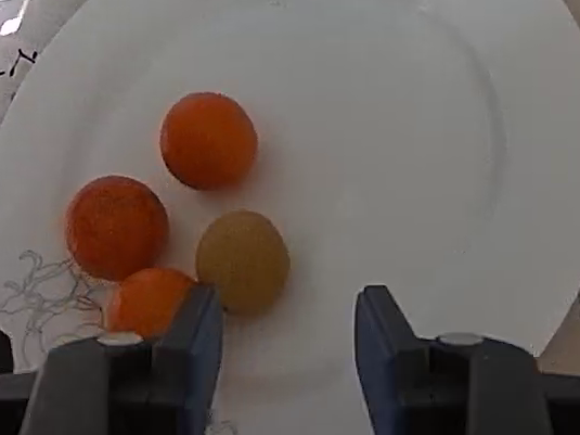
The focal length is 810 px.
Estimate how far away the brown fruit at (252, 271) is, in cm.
21.7
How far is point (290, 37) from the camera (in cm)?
27.4
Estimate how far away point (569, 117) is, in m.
0.215
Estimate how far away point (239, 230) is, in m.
0.218
